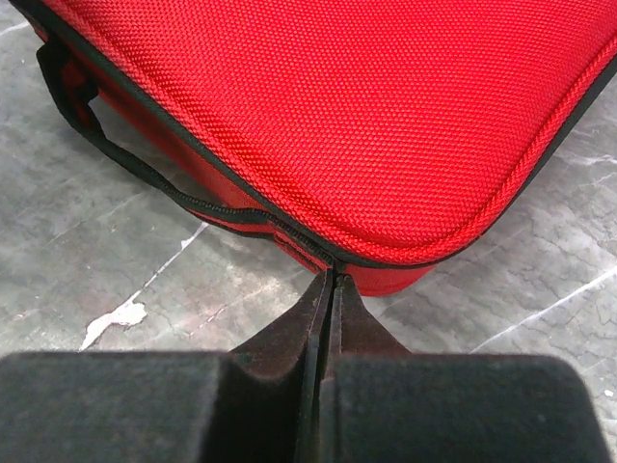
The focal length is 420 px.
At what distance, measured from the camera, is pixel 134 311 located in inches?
8.33

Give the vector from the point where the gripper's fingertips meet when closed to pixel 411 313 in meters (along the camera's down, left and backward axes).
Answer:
(0.023, -0.042, -0.059)

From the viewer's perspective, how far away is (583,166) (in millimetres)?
229

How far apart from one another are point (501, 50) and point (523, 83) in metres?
0.014

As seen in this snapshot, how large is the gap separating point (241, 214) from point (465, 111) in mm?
89

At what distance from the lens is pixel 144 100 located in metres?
0.134

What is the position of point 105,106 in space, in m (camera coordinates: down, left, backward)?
(-0.070, 0.112, -0.244)

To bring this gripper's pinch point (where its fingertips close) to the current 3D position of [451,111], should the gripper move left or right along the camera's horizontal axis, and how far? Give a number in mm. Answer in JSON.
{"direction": "right", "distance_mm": 35}

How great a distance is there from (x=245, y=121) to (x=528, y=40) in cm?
9.9

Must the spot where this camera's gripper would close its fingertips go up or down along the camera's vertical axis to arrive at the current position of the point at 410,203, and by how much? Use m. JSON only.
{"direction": "up", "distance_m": 0.026}

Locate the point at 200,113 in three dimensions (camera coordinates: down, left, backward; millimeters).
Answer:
(-35, 32, -127)

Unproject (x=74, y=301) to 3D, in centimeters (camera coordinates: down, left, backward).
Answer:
(3.4, 11.3, -21.4)

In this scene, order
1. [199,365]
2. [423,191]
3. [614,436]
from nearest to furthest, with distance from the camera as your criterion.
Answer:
[199,365], [423,191], [614,436]

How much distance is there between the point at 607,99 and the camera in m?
0.242

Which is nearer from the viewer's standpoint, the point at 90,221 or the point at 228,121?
the point at 228,121

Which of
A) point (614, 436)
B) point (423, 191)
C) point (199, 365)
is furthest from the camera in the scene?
point (614, 436)

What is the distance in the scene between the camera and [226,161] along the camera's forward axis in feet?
0.407

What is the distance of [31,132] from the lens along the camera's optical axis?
0.793 feet

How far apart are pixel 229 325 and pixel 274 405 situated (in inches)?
6.54

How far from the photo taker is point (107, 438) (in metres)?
0.031

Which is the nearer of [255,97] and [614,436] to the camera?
[255,97]

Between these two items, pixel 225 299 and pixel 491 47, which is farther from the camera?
pixel 225 299

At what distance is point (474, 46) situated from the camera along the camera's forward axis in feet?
0.435

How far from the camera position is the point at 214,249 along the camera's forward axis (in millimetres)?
220

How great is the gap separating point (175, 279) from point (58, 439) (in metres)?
0.191

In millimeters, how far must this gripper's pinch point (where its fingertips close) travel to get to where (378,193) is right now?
44
